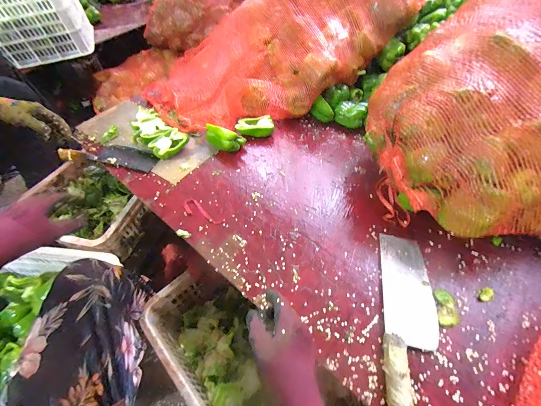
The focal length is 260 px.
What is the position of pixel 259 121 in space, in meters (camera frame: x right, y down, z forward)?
(-0.032, -0.236, 0.770)

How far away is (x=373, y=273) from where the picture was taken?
0.503 meters

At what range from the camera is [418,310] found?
46.3 centimetres

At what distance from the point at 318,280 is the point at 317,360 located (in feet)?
0.422

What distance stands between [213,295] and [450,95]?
66.2 cm

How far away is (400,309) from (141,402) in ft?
2.230

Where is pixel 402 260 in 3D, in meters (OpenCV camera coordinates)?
(0.259, 0.114, 0.520)

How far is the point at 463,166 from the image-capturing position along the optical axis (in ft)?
1.439

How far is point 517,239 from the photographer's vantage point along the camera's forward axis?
0.545 metres

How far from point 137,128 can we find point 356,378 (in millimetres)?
793

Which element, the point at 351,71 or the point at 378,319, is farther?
the point at 351,71

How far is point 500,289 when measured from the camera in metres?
0.486

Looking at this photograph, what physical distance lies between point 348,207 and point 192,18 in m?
1.414

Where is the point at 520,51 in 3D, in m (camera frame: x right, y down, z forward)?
(0.412, -0.249, 0.436)

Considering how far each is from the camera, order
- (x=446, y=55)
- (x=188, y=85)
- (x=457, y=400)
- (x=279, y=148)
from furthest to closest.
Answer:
1. (x=188, y=85)
2. (x=279, y=148)
3. (x=446, y=55)
4. (x=457, y=400)

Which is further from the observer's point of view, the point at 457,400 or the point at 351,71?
the point at 351,71

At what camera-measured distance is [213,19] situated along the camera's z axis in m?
1.421

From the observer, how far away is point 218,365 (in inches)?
22.25

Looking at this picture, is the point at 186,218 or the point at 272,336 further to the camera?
the point at 186,218

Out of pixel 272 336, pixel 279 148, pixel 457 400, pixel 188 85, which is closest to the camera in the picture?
pixel 272 336

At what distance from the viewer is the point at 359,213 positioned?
592 mm

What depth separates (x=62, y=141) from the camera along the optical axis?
2.820 ft

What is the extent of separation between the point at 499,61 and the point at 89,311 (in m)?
0.767
